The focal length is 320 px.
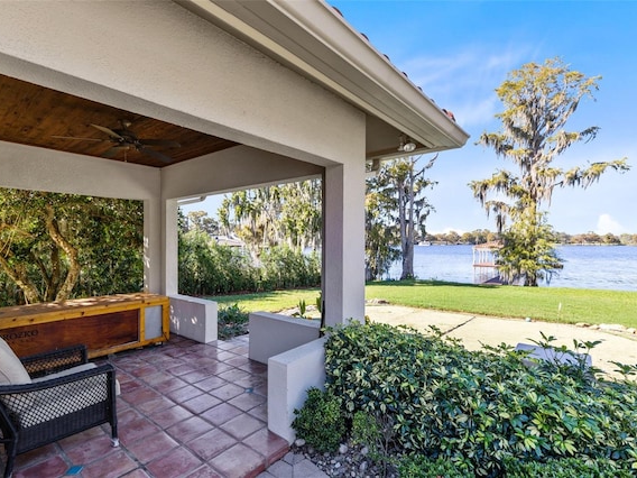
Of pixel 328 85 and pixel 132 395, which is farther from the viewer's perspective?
pixel 132 395

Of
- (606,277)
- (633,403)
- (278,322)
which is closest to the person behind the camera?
(633,403)

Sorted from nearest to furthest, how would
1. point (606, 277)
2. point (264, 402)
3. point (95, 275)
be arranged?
point (264, 402) → point (95, 275) → point (606, 277)

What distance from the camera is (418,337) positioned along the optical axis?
10.6ft

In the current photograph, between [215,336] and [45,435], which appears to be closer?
[45,435]

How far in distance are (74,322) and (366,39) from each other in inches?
204

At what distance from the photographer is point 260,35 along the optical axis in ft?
7.42

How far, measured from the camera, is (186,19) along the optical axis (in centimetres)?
208

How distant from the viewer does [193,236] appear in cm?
1133

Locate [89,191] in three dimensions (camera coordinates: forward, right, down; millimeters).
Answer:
(5370, -3923, -813)

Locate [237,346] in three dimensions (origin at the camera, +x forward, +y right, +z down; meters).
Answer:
(5.57, -1.42, 1.86)

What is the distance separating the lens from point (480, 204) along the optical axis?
18.5m

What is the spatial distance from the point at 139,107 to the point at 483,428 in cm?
308

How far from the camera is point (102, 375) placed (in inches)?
112

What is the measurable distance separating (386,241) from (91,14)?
1744 centimetres

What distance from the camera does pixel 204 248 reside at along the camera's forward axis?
1131cm

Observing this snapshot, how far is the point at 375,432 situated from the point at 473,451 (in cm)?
73

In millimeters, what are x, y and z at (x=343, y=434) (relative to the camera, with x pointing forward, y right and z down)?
(2988, 226, 1800)

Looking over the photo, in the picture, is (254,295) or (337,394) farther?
(254,295)

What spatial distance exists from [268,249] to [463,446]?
1271 cm

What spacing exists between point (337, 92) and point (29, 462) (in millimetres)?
4212

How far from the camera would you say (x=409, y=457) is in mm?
2492

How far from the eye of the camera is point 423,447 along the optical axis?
2.50 m
